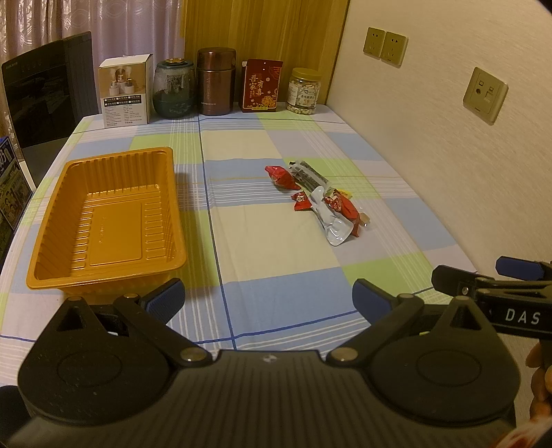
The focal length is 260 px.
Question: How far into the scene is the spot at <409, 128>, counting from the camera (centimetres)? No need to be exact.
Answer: That's 53 centimetres.

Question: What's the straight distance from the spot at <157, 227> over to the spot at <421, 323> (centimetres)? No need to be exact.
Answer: Around 37 centimetres, point to point.

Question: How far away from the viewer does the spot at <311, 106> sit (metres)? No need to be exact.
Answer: Close to 0.75 metres.

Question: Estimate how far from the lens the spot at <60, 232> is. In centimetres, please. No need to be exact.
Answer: 29 centimetres.

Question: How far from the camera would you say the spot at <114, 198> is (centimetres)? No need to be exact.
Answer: The spot at <114, 198> sits about 40 centimetres away.

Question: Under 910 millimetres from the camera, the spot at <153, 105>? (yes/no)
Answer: Yes.

